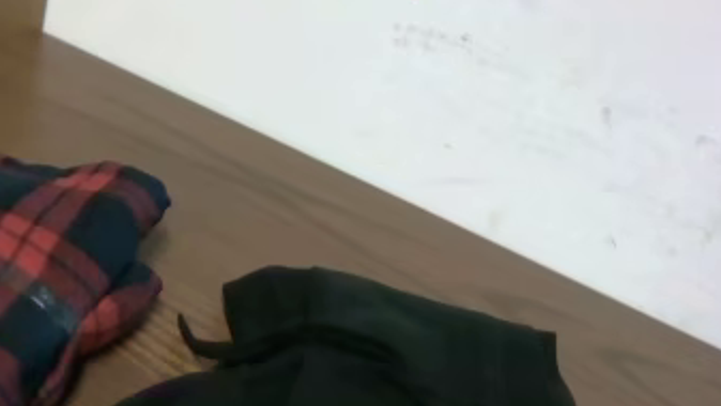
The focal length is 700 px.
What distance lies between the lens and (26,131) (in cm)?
50.6

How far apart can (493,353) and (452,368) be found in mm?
40

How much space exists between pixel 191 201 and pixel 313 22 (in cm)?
21.0

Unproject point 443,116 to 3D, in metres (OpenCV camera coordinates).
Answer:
(0.067, -0.071, 0.613)

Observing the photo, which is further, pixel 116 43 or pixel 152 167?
pixel 116 43

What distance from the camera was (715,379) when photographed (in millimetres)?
558

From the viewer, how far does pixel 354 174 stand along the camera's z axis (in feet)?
2.142

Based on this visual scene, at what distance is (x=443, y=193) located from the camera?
635 mm

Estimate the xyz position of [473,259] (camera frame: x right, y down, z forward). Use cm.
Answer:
(9.0, 4.8, 59.0)

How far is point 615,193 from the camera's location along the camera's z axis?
595 mm

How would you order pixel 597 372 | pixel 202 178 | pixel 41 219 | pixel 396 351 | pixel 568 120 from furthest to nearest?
pixel 568 120, pixel 202 178, pixel 597 372, pixel 396 351, pixel 41 219

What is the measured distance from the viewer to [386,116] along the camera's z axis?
62.6cm

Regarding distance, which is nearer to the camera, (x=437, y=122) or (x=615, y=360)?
(x=615, y=360)

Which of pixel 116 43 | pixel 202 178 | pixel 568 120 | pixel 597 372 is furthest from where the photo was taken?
pixel 116 43

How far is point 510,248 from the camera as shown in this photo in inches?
24.97

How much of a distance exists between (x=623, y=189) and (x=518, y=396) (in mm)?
281

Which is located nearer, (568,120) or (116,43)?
(568,120)

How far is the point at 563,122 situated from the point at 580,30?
69 millimetres

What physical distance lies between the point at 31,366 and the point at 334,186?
0.390m

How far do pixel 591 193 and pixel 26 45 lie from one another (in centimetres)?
53.4

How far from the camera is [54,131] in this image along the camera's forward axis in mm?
522

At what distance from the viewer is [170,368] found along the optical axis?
342mm

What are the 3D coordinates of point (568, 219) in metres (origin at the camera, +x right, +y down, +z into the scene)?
(0.168, 0.015, 0.612)
